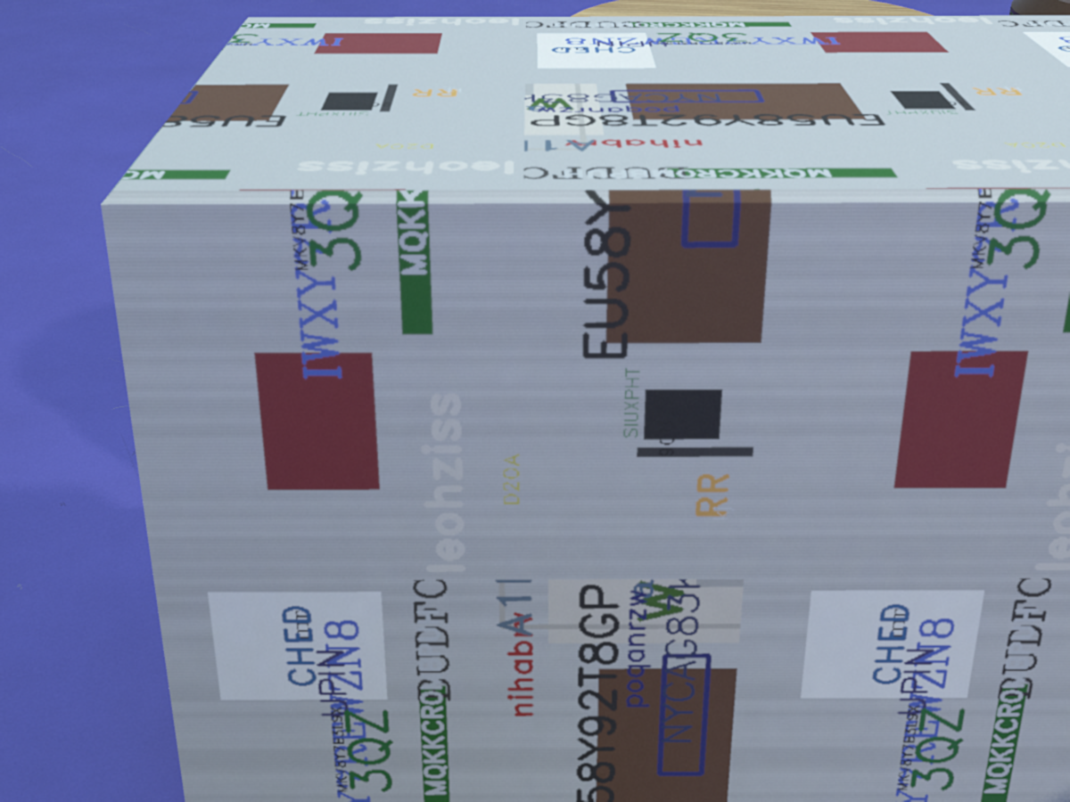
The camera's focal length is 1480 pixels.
**Question:** Work out how far the spot at pixel (194, 550) is from the camera's viewpoint.
**Answer:** 12.7cm.

**Question:** Checking: how far is the spot at pixel (175, 773) from my camera right now?
**Answer:** 28.8cm.

**Question:** What's the depth to the spot at pixel (528, 386)?
**Answer:** 12.0cm.

**Question:** distance camera the spot at pixel (359, 716)
**Answer:** 13.5cm.

